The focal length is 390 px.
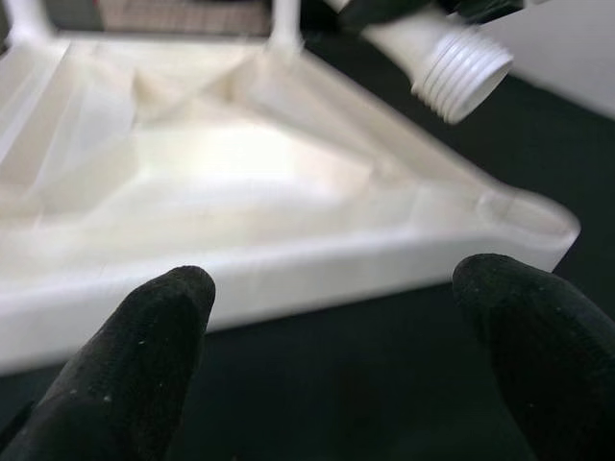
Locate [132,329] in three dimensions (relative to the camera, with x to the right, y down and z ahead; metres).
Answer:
(-0.031, 0.018, 0.068)

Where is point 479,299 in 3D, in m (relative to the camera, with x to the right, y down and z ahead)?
(0.037, 0.015, 0.086)

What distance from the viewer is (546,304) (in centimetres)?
7.1

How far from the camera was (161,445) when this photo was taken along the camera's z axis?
0.063m

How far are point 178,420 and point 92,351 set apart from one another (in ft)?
0.063

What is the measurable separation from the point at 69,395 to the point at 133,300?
22mm

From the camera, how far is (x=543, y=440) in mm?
66

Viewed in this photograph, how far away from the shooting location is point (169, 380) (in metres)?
0.068

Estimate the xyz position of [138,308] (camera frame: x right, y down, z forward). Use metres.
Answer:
(-0.032, 0.015, 0.073)

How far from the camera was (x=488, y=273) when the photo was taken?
3.42 inches

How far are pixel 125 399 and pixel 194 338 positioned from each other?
0.021 metres

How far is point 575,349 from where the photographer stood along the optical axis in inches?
2.48

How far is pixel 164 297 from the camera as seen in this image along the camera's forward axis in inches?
3.06

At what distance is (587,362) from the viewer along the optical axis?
0.061m

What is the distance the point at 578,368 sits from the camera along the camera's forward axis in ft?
0.202
